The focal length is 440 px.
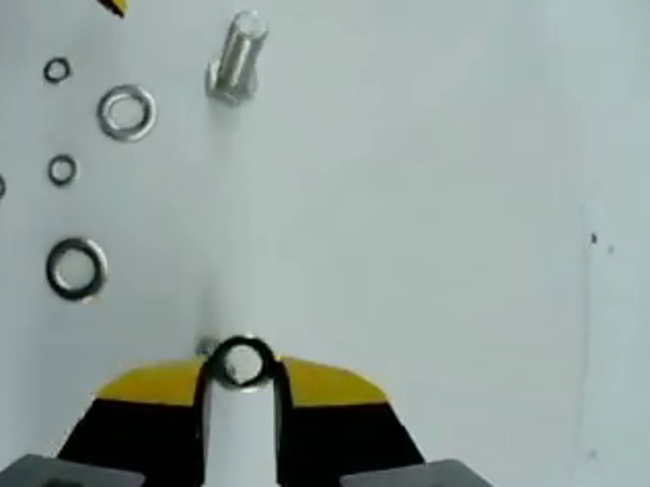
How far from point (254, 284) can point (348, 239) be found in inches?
2.56

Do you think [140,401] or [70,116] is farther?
[70,116]

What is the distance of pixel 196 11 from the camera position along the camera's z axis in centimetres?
25.0

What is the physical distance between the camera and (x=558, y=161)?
0.35 metres

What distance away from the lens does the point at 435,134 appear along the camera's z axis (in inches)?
11.96

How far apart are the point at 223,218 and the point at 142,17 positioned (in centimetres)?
14.4

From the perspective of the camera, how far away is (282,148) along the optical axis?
0.857 ft

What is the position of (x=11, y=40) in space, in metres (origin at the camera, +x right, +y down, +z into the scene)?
(-0.197, -0.127, 0.203)

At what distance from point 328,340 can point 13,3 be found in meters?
0.31

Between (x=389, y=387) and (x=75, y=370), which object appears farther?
(x=389, y=387)

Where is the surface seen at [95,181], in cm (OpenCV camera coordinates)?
(-12.8, -3.3, 21.9)

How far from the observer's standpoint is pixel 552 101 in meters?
0.36

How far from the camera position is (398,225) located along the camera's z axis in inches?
11.20

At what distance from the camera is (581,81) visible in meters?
0.39

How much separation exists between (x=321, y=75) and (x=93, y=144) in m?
0.15

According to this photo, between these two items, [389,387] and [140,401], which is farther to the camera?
[389,387]

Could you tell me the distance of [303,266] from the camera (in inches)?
10.18
